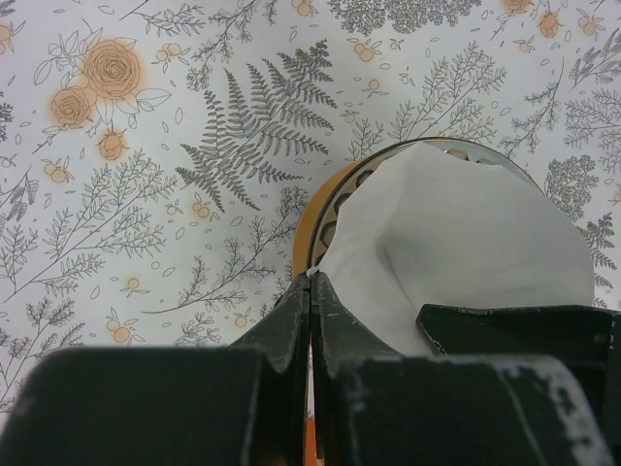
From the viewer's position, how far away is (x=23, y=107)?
0.28 metres

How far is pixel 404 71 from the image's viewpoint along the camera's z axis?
31.0cm

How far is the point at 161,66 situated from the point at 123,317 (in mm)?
197

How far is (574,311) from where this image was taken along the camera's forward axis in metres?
0.14

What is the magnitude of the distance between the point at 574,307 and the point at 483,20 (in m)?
0.27

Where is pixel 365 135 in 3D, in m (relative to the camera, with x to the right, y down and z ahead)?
(0.040, -0.081, 0.311)

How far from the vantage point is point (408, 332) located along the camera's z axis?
18.3cm

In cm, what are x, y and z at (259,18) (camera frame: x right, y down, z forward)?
(-4.4, -16.7, 29.2)

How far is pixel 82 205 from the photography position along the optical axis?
287 mm

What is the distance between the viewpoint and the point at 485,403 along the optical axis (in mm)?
32

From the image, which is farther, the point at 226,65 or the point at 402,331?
the point at 226,65

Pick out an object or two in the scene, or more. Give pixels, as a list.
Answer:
- coffee filter (455, 233)

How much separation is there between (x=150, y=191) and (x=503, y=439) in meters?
0.30

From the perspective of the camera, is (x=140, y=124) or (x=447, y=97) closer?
(x=140, y=124)

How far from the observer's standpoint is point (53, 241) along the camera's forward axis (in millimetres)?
286

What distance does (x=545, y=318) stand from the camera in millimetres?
148

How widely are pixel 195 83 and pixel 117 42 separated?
0.205 ft
